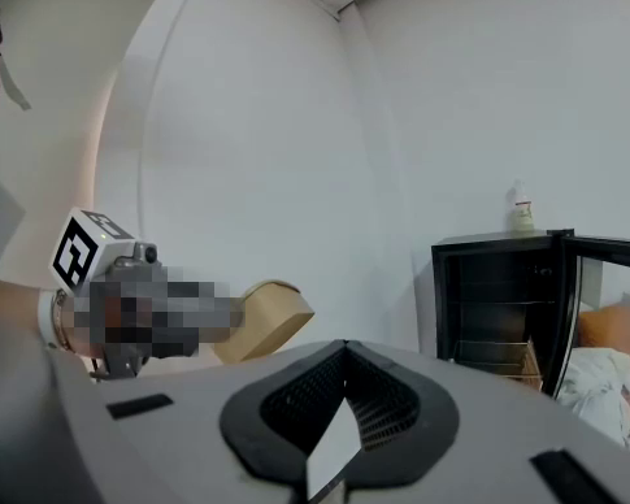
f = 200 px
- farther item, the surface at [477, 289] vs the surface at [218, 159]: the surface at [477, 289]
- depth at the surface at [325, 72]: 76.7 cm
- the surface at [307, 269] camera distance: 63.8 cm
- distance from camera to the surface at [442, 322]: 51.7 cm
- the surface at [224, 105] distance from lens: 46.7 cm
- 3D distance between the surface at [260, 213] and the surface at [307, 269]: 22.7 cm
- the surface at [260, 213] camera depth: 54.1 cm
